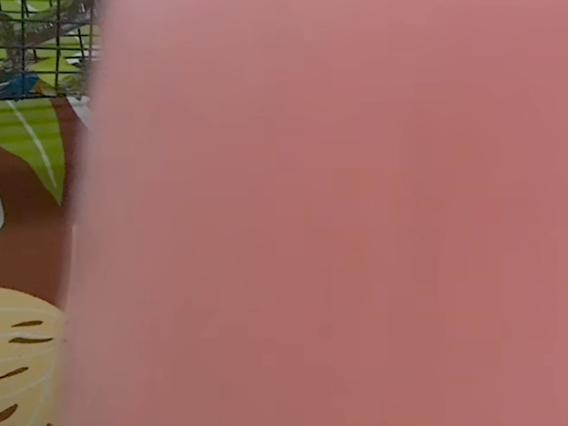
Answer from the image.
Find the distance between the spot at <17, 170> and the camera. It's about 0.490 m away.
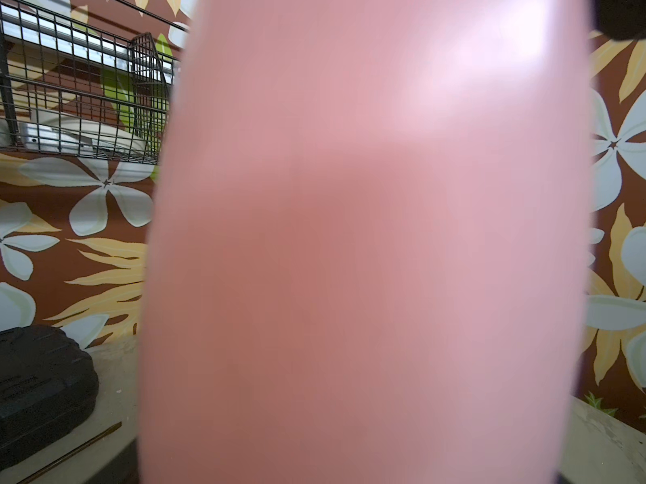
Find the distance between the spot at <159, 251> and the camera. It's about 0.060 m away.
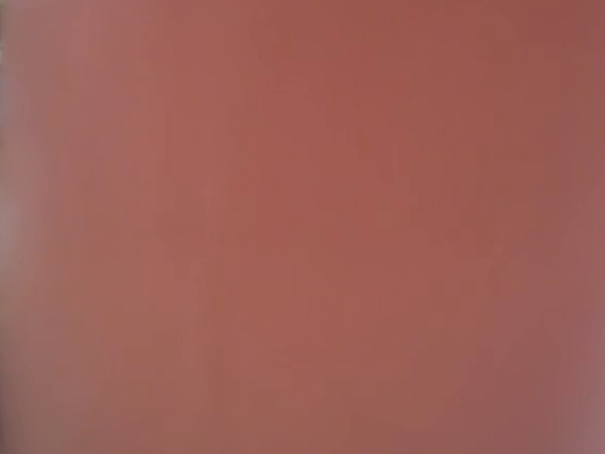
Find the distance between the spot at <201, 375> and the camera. It's about 0.051 m away.
